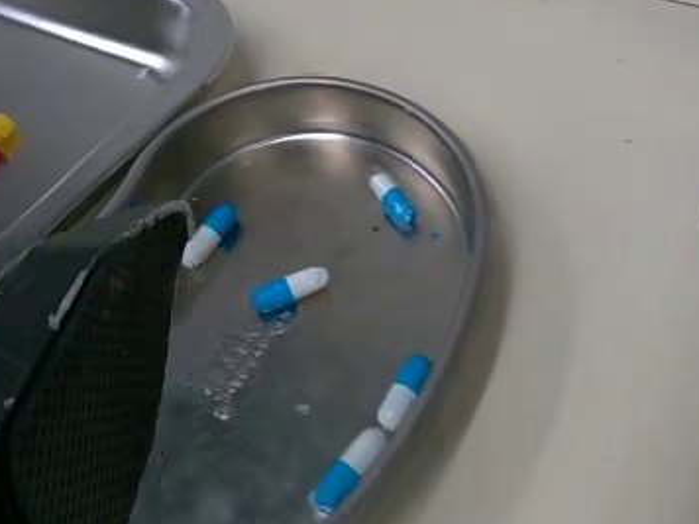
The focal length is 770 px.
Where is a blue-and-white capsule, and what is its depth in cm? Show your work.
Pixel: (405, 379)
Edge pixels: (384, 426), (423, 358)
Span in the image = √((423 - 384)² + (426 - 358)²) = 78 px
Real span ≈ 1.9 cm
Depth = focal length · real span / span in the image = 770 · 1.9 / 78 = 18.8 cm
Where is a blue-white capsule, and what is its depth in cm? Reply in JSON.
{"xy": [401, 212], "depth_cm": 22.4}
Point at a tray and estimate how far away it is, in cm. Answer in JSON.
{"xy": [266, 399], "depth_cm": 19.4}
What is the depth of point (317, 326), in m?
0.207
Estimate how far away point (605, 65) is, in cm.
26.8
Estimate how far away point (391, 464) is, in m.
0.161
